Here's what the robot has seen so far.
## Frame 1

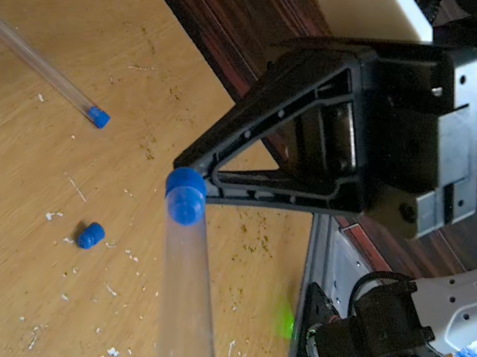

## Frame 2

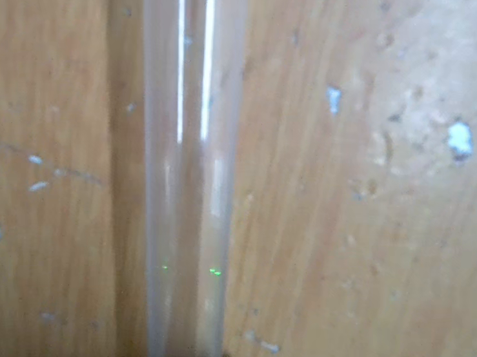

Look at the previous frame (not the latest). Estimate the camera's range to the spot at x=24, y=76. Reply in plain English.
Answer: About 14.9 inches.
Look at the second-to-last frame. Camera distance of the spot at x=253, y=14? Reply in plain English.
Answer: Maybe 27.6 inches.
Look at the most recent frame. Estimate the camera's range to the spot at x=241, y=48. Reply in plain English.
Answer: It's roughly 2.8 inches from the lens.
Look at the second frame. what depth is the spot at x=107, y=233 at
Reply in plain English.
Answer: The depth is 3.1 inches.
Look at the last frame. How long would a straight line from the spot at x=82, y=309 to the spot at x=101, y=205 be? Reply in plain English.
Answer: Looks like 0.9 inches.
